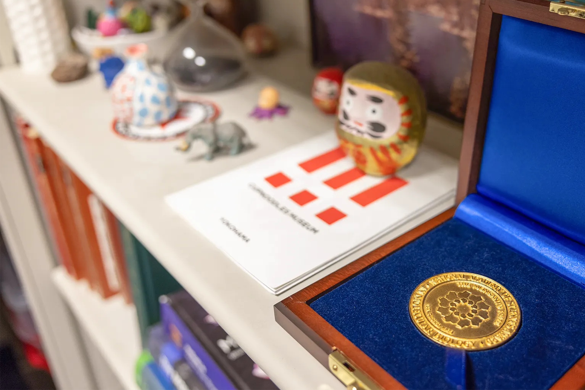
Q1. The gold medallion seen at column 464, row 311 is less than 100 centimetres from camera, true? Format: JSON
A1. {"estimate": true}

